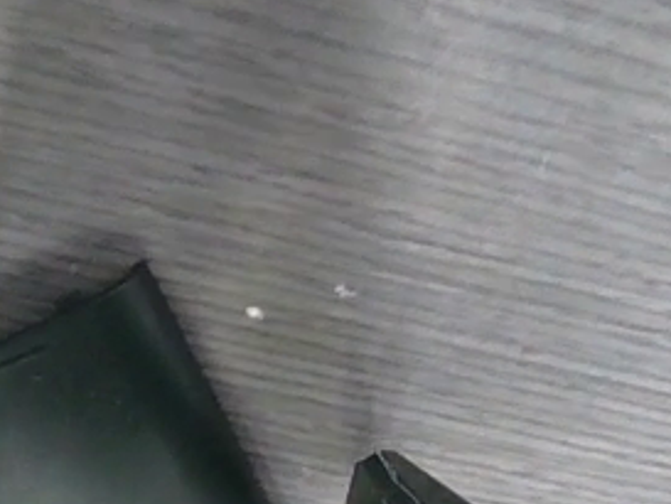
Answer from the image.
Prompt: Give the 3D distance separating the spot at (473, 99) and the spot at (640, 399). Measure in meters. Format: JSON
Response: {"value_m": 0.055}

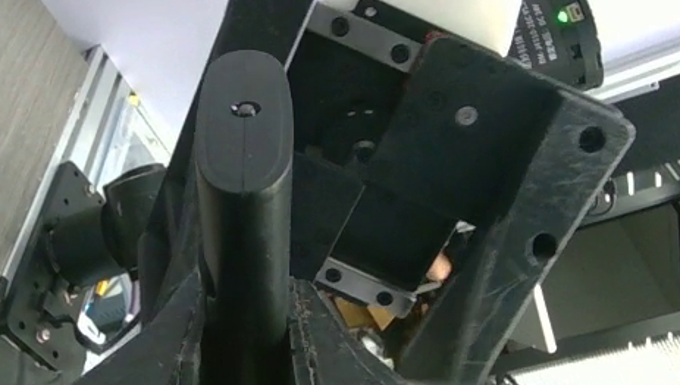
Prompt: Give the 3D distance separating the spot at (294, 307) and the spot at (144, 146). Measure in meters. Format: JSON
Response: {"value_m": 0.677}

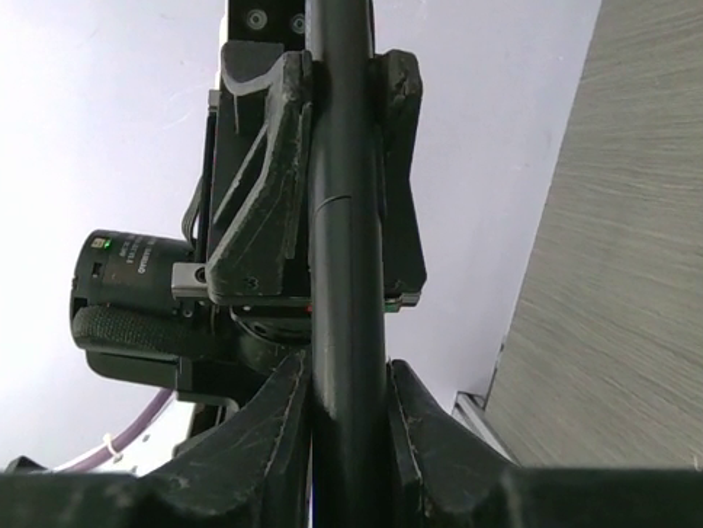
Prompt: Give the 3D distance separating the spot at (360, 120) and the spot at (513, 405). Measure in meters. Format: JSON
Response: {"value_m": 0.534}

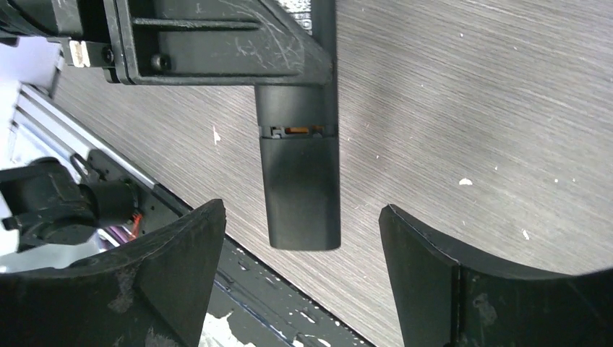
Prompt: Give the 3D distance separating the spot at (129, 327) and the spot at (285, 246). Measure in meters. Format: JSON
Response: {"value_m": 0.100}

